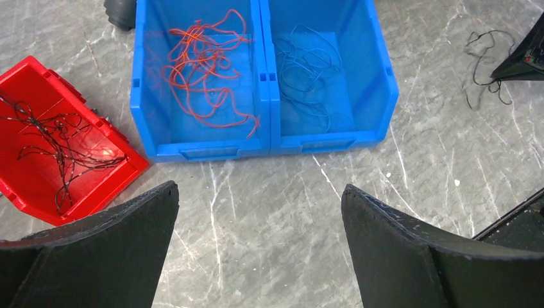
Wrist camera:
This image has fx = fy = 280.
| the smaller red plastic bin located at (31, 179) depth | 334mm |
| gap fingertips the blue plastic two-compartment bin located at (356, 95) | 316mm |
| the smaller red plastic bin located at (31, 179) left/right from fingers | left by 288mm |
